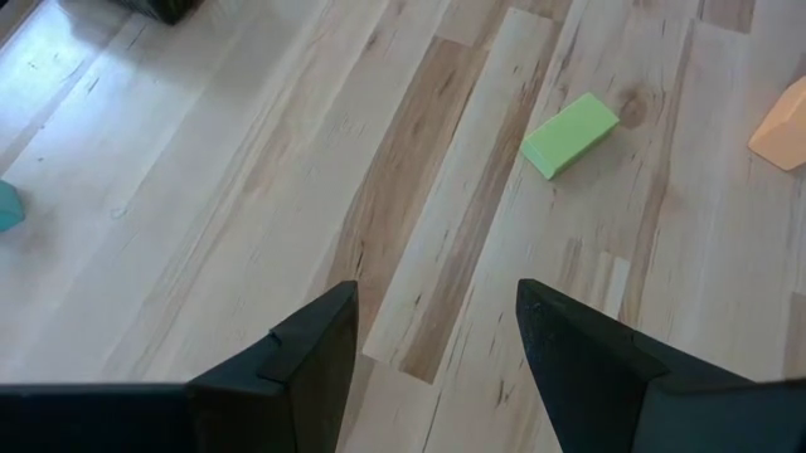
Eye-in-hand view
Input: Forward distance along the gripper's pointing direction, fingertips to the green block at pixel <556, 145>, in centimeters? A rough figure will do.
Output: 17
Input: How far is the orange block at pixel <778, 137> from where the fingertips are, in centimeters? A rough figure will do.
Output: 28
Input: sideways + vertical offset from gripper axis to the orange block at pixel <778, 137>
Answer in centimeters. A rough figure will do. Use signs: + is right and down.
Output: (+23, -2)
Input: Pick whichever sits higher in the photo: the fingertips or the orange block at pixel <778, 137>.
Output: the orange block at pixel <778, 137>
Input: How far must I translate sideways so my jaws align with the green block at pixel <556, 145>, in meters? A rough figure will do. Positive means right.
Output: +0.09
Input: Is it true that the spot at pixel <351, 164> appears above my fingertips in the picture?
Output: yes
